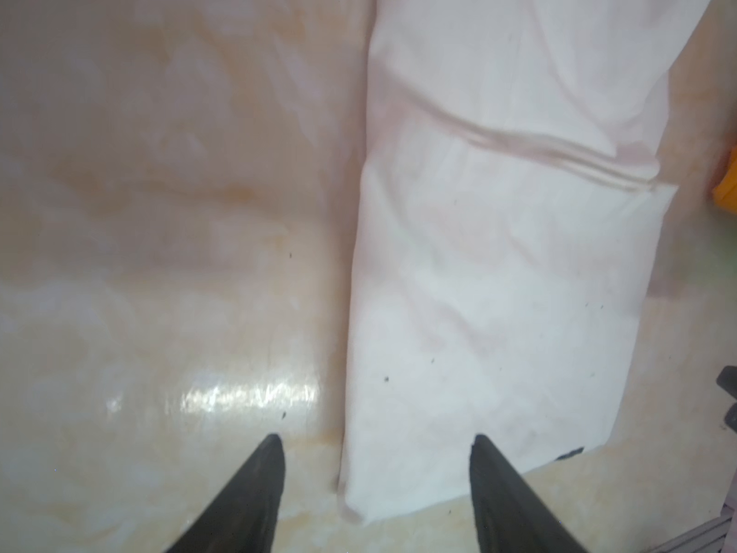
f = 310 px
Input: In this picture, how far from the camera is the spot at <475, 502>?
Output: about 8.9 cm
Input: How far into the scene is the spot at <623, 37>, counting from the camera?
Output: about 20.5 cm
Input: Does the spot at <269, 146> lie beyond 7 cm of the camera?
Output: yes
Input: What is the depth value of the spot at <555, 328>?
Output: about 23.4 cm
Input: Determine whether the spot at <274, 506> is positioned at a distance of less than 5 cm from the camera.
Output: no
